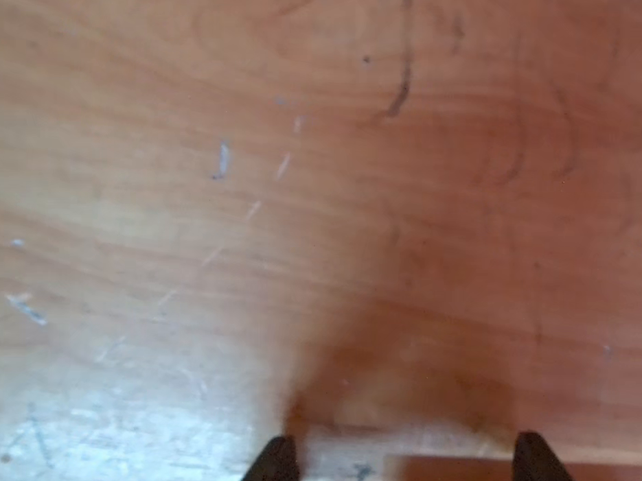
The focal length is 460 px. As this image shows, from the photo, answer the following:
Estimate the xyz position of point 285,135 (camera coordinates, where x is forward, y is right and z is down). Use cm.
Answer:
(9.0, -0.6, -1.9)

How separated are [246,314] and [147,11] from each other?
0.056 m

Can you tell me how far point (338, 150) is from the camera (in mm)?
90

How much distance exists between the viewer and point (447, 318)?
9.4 cm

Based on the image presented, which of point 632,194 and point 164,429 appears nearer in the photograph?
point 632,194

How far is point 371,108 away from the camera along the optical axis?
0.087m

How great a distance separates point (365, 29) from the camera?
0.084m

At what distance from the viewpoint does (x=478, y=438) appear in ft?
0.325

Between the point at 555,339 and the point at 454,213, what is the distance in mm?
34

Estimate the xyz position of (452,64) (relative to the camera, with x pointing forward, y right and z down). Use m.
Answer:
(0.083, 0.025, -0.031)

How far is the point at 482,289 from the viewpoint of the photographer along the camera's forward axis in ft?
0.300

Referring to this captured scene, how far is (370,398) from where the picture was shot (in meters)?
0.100

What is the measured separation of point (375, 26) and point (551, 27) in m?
0.034

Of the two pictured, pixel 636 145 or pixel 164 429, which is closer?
pixel 636 145

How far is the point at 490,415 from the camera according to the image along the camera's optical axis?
97 mm

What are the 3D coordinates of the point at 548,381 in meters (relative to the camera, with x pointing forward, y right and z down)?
(0.094, 0.049, 0.028)

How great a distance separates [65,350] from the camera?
0.346 feet

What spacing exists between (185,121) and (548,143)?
7.0cm

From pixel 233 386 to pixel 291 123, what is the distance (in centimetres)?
5.2

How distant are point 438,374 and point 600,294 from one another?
0.037 metres
